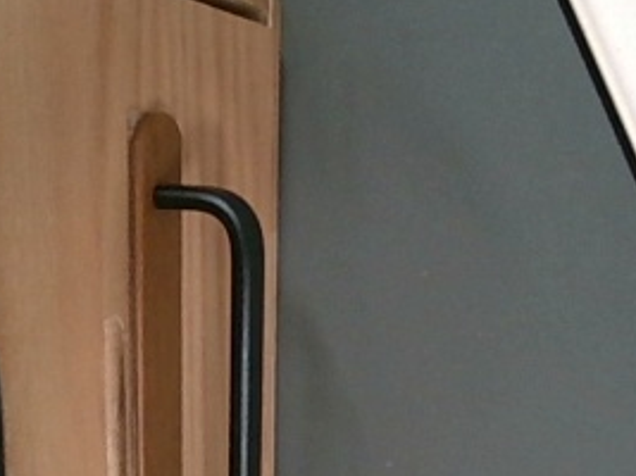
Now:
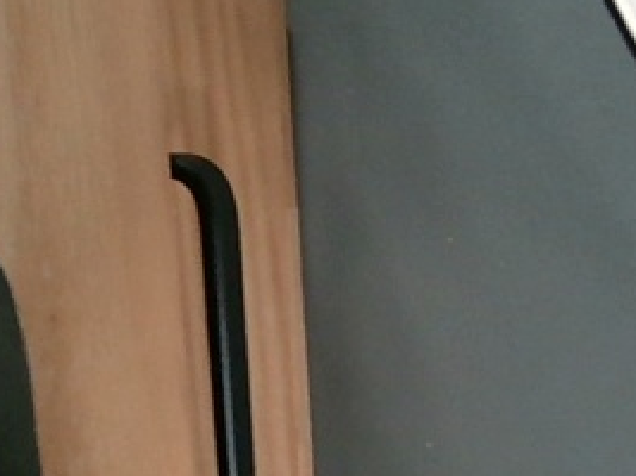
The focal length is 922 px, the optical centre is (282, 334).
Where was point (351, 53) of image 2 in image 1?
[344, 88]
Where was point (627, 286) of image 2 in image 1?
[588, 328]
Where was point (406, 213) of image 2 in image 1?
[385, 244]
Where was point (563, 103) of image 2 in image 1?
[542, 155]
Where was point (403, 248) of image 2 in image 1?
[380, 278]
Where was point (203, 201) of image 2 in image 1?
[233, 235]
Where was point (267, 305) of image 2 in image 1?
hidden
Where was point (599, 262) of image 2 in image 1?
[564, 304]
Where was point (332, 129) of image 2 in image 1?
[319, 159]
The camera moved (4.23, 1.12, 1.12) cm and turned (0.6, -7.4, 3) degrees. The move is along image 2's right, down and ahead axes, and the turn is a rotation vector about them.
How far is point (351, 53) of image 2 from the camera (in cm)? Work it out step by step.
Match in image 1: (344, 88)
Lens distortion: small
Without the rotation = (344, 88) rotated by (-0.6, 7.4, -3) degrees = (452, 88)
Parallax in x = 452 - 351 = 101 px
Pixels from centre = 452 - 282 = 170 px
Depth = (focal length · move right - pixels from centre · move ahead) / parallax = (922 · 4.23 - 170 · 1.12) / 101 = (3900.06 - 190.4) / 101 = 3709.66 / 101 = 36.7 cm
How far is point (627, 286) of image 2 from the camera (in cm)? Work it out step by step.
Match in image 1: (588, 328)
Lens distortion: small
Without the rotation = (588, 328) rotated by (-0.6, 7.4, -3) degrees = (726, 318)
Parallax in x = 726 - 627 = 99 px
Pixels from centre = 726 - 282 = 444 px
Depth = (focal length · move right - pixels from centre · move ahead) / parallax = (922 · 4.23 - 444 · 1.12) / 99 = (3900.06 - 497.28) / 99 = 3402.78 / 99 = 34.4 cm
